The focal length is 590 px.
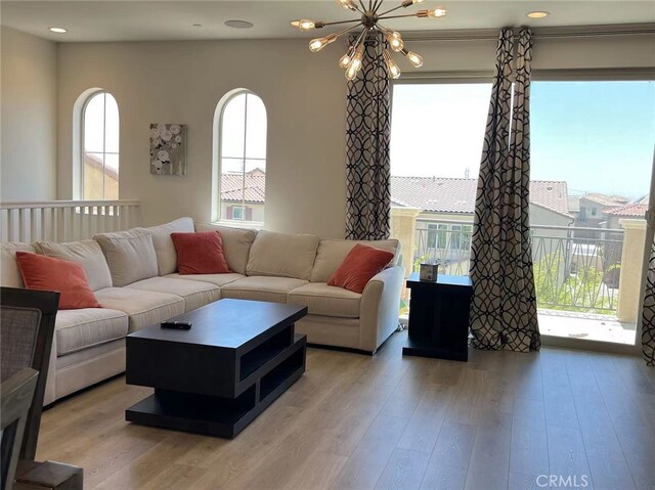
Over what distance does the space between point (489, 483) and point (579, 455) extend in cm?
62

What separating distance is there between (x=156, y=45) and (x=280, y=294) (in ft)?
10.1

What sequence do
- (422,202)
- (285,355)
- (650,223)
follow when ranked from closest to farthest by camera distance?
(285,355) → (650,223) → (422,202)

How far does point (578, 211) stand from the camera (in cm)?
514

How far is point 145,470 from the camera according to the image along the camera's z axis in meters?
2.64

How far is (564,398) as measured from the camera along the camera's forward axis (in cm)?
379

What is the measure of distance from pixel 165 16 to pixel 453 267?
3.49 meters

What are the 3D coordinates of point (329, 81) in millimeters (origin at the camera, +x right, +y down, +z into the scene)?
(14, -1529, 5539)

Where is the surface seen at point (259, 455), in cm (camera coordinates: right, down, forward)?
(-32, 100, 282)

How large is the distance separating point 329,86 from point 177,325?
3.07 metres

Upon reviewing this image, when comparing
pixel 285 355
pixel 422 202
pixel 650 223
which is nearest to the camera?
pixel 285 355

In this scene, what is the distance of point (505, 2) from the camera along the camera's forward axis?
4246 mm

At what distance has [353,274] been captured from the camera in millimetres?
4797

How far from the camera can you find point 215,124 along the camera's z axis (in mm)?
6008

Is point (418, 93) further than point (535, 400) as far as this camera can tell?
Yes

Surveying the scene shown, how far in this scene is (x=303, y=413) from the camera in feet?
11.0

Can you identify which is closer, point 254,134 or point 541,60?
point 541,60

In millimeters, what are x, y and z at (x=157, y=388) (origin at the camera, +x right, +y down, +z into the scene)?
(-896, 753, 3119)

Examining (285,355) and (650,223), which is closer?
(285,355)

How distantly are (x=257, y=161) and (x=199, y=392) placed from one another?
3453 millimetres

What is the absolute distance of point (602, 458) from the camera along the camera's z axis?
2.93m

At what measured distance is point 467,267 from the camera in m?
5.78

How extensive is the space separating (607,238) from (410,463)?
10.9 feet
